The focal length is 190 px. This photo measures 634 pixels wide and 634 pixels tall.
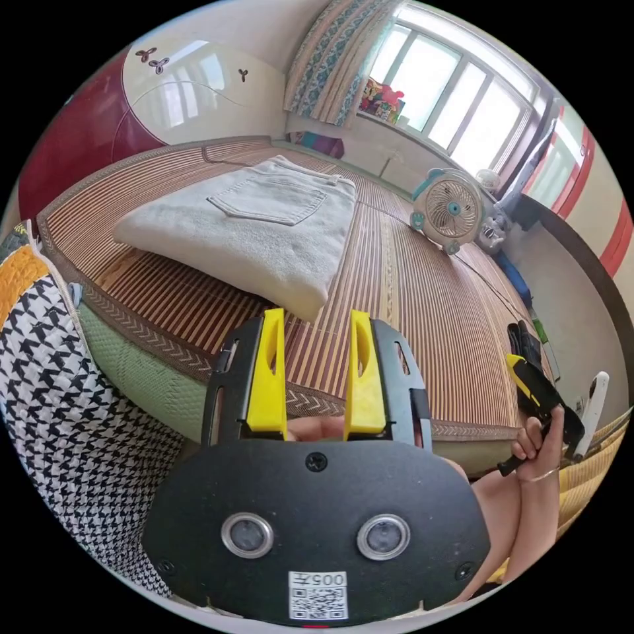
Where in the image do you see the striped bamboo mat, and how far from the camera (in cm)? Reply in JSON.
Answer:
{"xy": [422, 317], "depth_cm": 36.3}

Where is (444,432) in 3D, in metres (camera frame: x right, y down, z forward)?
(0.216, 0.193, 0.242)

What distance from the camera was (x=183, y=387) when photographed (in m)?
0.19

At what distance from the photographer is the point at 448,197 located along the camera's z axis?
0.55m

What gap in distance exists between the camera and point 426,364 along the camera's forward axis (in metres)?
0.30

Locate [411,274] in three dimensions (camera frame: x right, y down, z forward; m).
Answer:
(0.242, -0.122, 0.444)

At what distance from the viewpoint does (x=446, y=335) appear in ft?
1.19

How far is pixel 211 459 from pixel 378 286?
37.6cm

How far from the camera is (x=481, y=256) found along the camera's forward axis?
107.8 cm

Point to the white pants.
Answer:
(253,227)

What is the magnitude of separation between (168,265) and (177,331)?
0.446 feet

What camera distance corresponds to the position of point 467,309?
48.0 cm

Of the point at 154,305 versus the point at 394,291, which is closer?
the point at 154,305

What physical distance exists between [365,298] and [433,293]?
24.7 centimetres

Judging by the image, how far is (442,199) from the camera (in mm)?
569

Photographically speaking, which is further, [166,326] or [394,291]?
[394,291]

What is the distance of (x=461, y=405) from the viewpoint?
10.81 inches

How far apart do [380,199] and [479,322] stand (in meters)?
0.77

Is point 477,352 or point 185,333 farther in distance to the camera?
point 477,352
